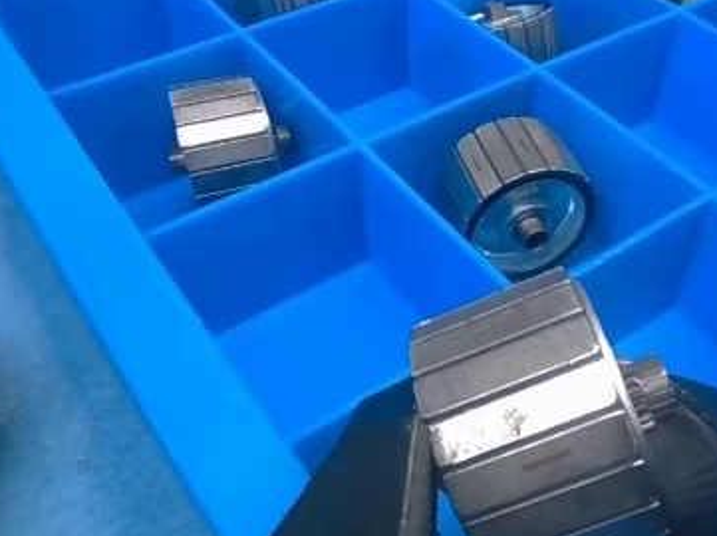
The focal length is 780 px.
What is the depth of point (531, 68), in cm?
18.5
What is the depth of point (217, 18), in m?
0.192
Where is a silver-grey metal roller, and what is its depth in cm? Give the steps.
Position in the image: (523, 195)
Edge pixels: (463, 137), (573, 247)
Apparent size = √((573 - 463)² + (247 - 137)²) = 156 px
Real size ≈ 3.6 cm
Distance = focal length · real size / apparent size = 780 · 3.6 / 156 = 18.0 cm
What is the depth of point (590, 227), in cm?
18.3
